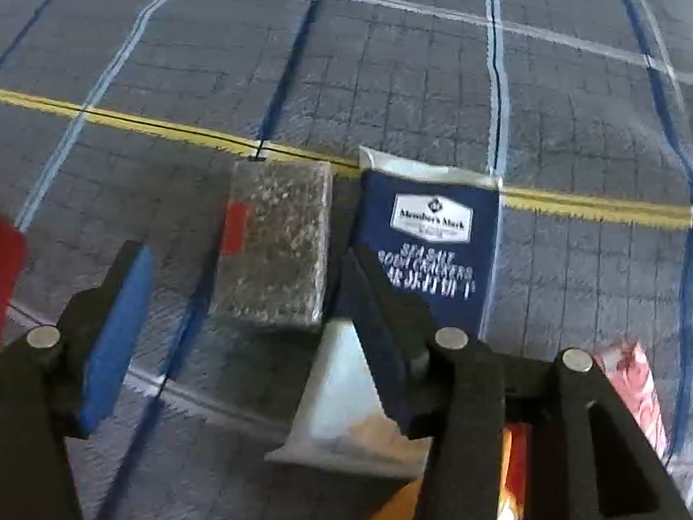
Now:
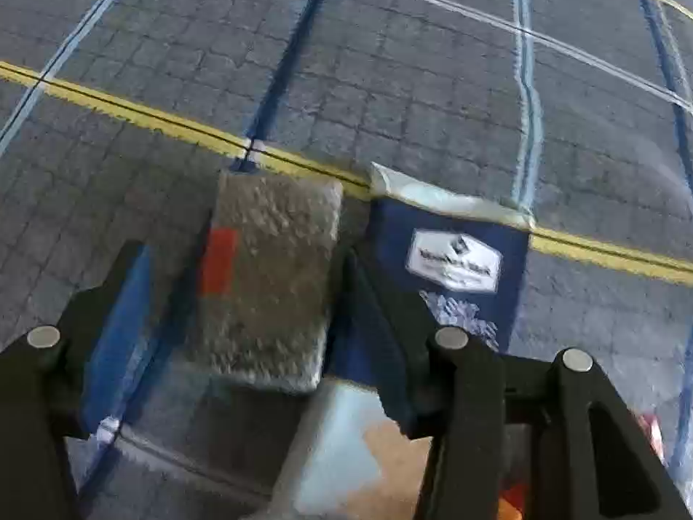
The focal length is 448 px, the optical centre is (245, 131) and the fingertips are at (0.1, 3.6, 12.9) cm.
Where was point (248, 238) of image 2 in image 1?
[257, 209]
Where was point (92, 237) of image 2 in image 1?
[138, 230]
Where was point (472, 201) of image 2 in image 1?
[447, 169]
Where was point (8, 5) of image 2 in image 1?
[46, 51]
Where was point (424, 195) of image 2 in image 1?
[404, 168]
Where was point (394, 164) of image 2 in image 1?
[379, 147]
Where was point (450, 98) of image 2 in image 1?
[427, 88]
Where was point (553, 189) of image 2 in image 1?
[526, 154]
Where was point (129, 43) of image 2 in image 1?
[156, 74]
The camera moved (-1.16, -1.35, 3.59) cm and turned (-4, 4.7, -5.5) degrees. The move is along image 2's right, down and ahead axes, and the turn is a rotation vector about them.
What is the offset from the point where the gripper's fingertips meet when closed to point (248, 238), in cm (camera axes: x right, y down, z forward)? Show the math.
Match in image 1: (257, 209)
Lens distortion: small
With the camera's turn undone = (257, 209) rotated by (4, -4.7, 5.5) degrees = (214, 176)
Disparity in y = 176 - 238 = -62 px
Pixels from centre = 176 - 131 = 45 px
Depth = (focal length * move down - pixels from centre * move ahead) / disparity = (448 * (-1.35) - 45 * 3.59) / (-62) = (-604.8 - 161.55) / (-62) = -766.35 / (-62) = 12.4 cm
Right of the camera = (x - centre x) * depth / focal length = (248 - 245) * 12.4 / 448 = 0.1 cm
Down from the camera = (y - centre y) * depth / focal length = (238 - 131) * 12.4 / 448 = 3.0 cm
Offset = (right, down, depth) - fingertips = (0.1, 3.0, 12.4) - (0.1, 3.6, 12.9) = (0.0, -0.6, -0.5) cm
Between the fingers? yes
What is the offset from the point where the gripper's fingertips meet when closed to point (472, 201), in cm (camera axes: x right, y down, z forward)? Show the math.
Match in image 1: (447, 169)
Lens distortion: too large to triangulate
Depth by eye ≈ 13.5 cm
Right of the camera ≈ 7.6 cm
Down from the camera ≈ 2.3 cm
Offset = (right, down, depth) - fingertips = (7.6, 2.3, 13.5) - (0.1, 3.6, 12.9) = (7.5, -1.3, 0.6) cm
Between the fingers? no
